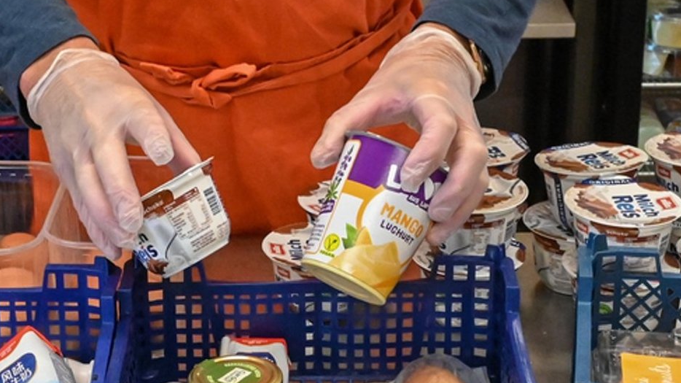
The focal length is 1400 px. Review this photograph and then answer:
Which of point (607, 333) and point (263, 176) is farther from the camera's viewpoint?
point (263, 176)

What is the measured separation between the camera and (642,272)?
1415 mm

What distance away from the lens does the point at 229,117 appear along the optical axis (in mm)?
1714

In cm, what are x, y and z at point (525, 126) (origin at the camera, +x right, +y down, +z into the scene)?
(51, -18, 395)

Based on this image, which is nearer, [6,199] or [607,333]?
[607,333]

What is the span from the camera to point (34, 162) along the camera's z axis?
5.77ft

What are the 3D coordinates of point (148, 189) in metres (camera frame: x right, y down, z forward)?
(-0.22, 0.00, 1.62)

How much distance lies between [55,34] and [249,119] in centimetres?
43

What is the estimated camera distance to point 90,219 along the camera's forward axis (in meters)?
1.22

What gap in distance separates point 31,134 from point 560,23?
5.25ft

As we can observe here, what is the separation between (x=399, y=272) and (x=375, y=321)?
0.21 meters

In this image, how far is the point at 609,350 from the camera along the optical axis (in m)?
1.38

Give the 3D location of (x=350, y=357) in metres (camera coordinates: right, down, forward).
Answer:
(0.01, 0.16, 1.39)

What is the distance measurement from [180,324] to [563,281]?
54cm

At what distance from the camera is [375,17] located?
174 cm

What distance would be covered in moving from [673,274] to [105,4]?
2.38 ft

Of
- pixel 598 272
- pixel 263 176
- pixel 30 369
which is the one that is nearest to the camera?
pixel 30 369

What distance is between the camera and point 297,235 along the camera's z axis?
1.56 meters

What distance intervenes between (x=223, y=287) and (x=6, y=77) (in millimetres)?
296

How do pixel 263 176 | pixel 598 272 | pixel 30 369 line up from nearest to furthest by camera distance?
pixel 30 369, pixel 598 272, pixel 263 176

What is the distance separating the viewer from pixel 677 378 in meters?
1.29

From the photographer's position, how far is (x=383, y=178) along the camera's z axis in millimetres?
1150

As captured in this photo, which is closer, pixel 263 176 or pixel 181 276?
pixel 181 276
